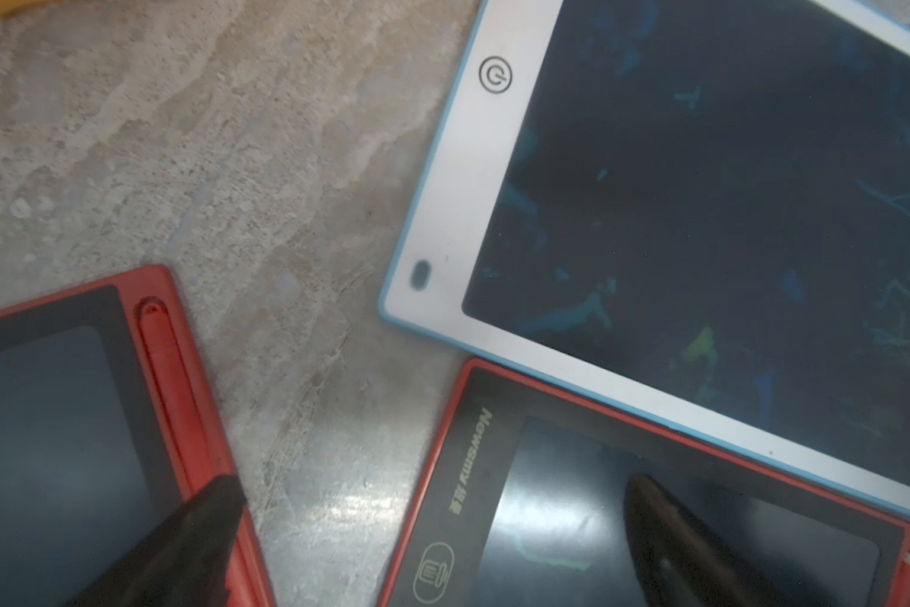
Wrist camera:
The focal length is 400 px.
How far should you strafe to line up with the tablet at (705,227) (centimetres)?

right by 10.5cm

Tell me how much farther the gripper must advance to line up with the tablet at (705,227). Use centimetres.

about 8.2cm

Teleop check: in the wrist view, should I jog up or down to line up with the tablet at (705,227), and how far (centimetres)?

up by 3.0cm

